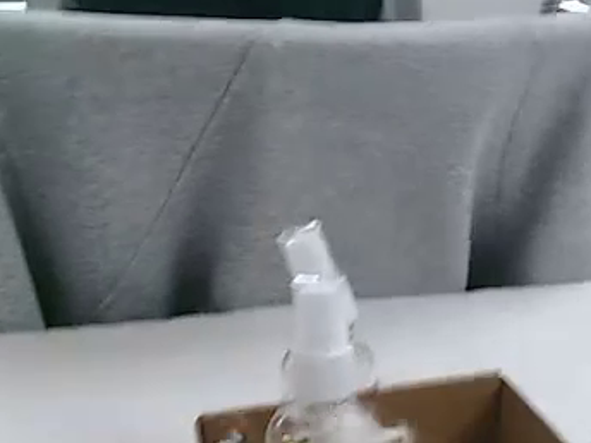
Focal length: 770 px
(1) how far the surface at (100, 24) from the surface at (499, 230)
Answer in m.
Solution: 0.309 metres
(2) I want to know how far the surface at (404, 105) is from the camera. Answer in m.
Solution: 0.493 metres
(3) How far is the surface at (100, 24) from me, looking through this camera (m)?
Solution: 0.463 metres
(4) Tell me the distance from the camera to the surface at (30, 35). Answer in m.
Solution: 0.463 metres
(5) how far is it the surface at (545, 54) to the surface at (219, 359)
Answer in m.
Solution: 0.288 metres
